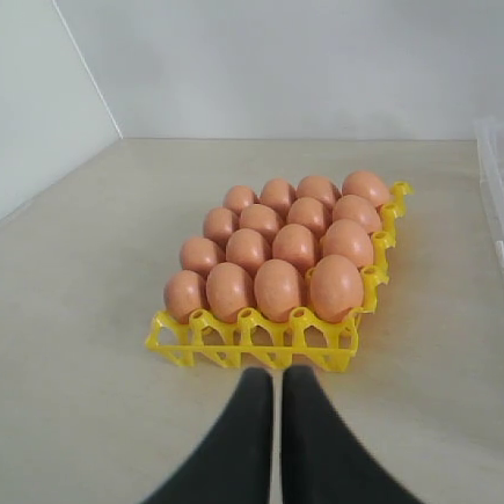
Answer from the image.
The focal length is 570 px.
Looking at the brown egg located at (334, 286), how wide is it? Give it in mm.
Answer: Probably around 43 mm.
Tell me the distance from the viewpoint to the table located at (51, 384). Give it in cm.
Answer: That's 55.5 cm.
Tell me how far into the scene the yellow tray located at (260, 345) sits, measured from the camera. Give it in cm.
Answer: 46.3 cm, roughly.
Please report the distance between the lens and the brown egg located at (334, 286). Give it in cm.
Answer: Somewhere near 45.0 cm.
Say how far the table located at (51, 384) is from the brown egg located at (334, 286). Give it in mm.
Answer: approx 301 mm
